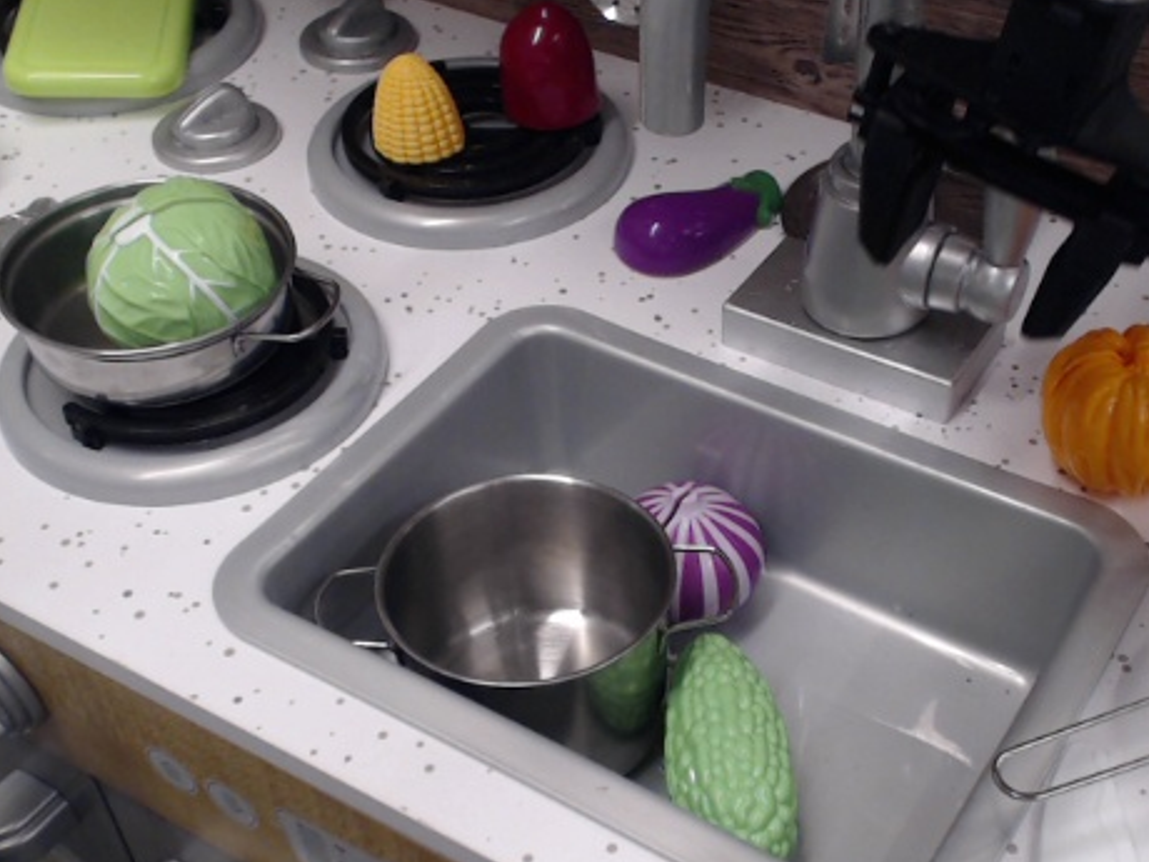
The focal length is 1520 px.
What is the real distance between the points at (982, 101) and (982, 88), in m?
0.003
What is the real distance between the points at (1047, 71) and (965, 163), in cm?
4.4
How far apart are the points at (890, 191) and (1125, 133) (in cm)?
6.8
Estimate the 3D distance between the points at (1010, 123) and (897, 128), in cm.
3.4
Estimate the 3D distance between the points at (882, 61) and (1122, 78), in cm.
6.8
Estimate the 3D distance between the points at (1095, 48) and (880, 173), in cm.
7.6
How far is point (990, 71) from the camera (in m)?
0.408
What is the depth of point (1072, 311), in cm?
43.9
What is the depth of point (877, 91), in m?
0.440
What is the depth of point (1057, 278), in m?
0.434
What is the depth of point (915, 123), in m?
0.433
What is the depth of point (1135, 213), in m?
0.416
